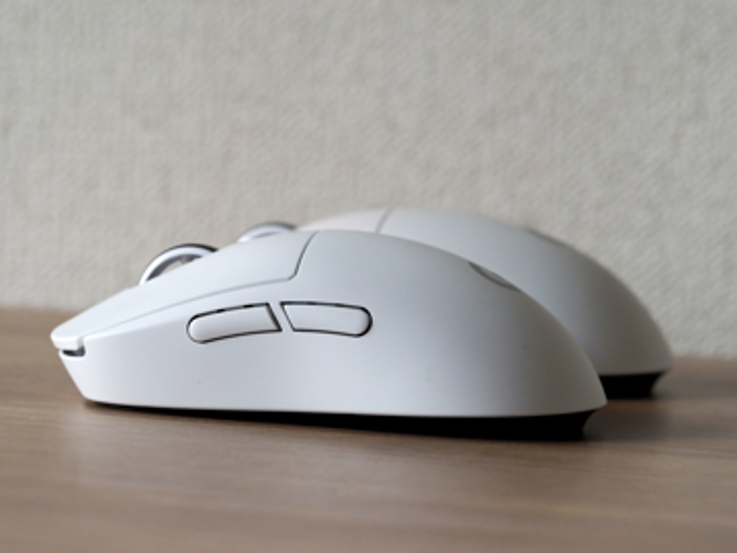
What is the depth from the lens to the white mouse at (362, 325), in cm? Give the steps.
Opposite edges: (49, 336), (585, 357)
Real size across the line of sight ≈ 11.6 cm
Apparent size = √((585 - 49)² + (357 - 336)²) = 536 px
Focal length ≈ 2560 px
Distance from the camera = focal length × real size / apparent size = 2560 × 11.6 / 536 = 55.4 cm
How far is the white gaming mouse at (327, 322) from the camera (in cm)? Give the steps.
Opposite edges: (51, 343), (592, 364)
Real size across the line of sight ≈ 11.7 cm
Apparent size = √((592 - 51)² + (364 - 343)²) = 541 px
Distance from the camera = focal length × real size / apparent size = 2560 × 11.7 / 541 = 55.4 cm
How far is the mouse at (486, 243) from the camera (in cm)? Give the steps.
Opposite edges: (334, 215), (652, 389)
Real size across the line of sight ≈ 8.8 cm
Apparent size = √((652 - 334)² + (389 - 215)²) = 362 px
Distance from the camera = focal length × real size / apparent size = 2560 × 8.8 / 362 = 62.2 cm
